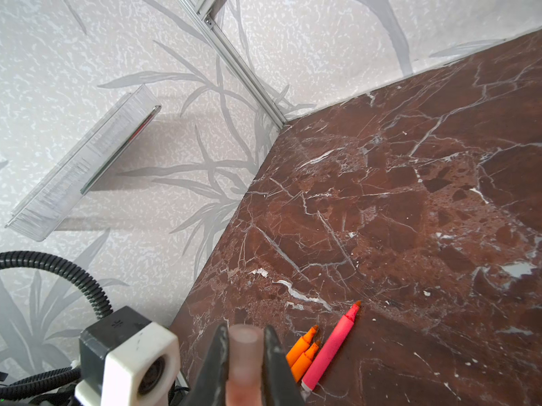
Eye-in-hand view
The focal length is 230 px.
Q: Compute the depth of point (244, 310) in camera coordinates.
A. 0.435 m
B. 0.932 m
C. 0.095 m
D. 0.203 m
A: A
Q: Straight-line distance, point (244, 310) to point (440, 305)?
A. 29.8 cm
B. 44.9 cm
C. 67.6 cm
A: A
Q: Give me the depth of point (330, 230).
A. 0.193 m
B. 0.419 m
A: B
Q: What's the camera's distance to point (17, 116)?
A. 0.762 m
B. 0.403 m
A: B
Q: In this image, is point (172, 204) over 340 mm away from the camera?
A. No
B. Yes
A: B
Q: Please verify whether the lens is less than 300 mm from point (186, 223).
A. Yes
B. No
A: B
